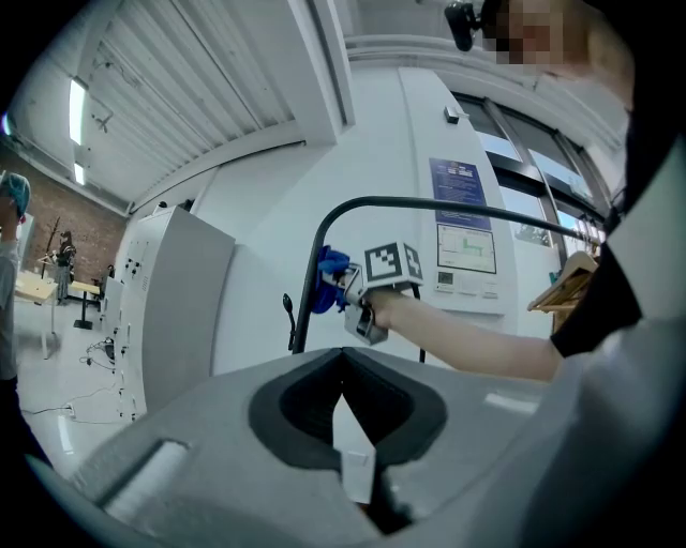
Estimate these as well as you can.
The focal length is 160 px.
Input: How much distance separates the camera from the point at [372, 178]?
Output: 33.5 inches
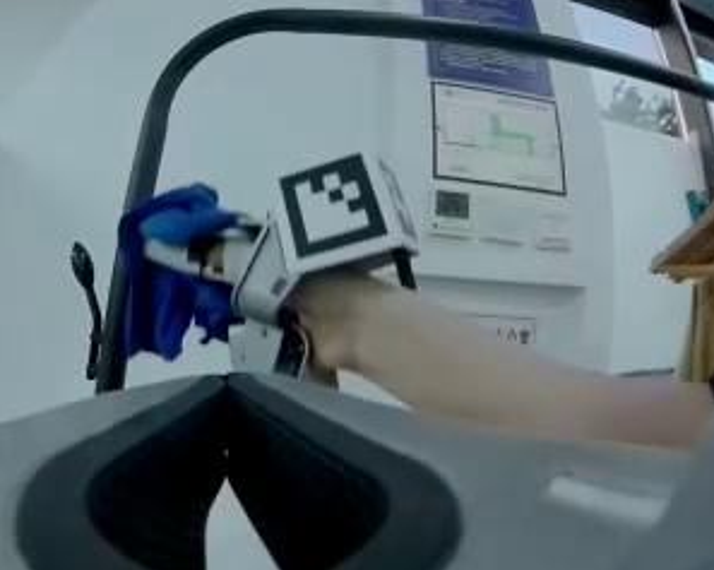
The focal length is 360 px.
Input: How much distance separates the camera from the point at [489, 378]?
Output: 9.2 inches
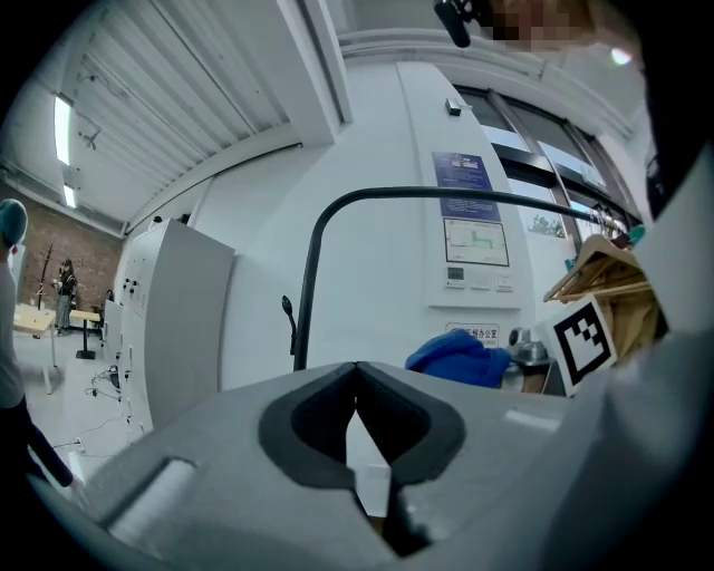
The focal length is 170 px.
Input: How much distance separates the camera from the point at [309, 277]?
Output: 13.0 inches
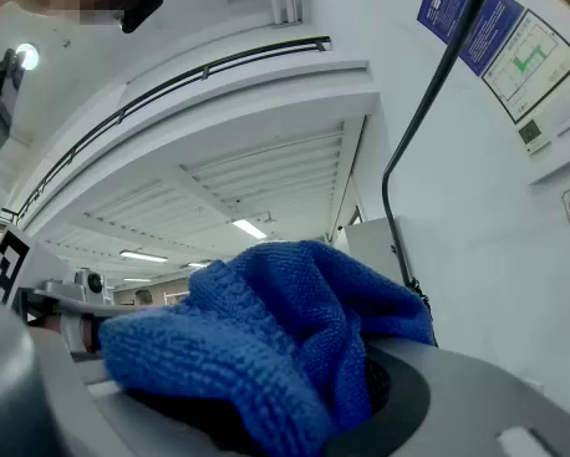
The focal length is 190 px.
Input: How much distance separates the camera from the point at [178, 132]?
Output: 51.6 inches
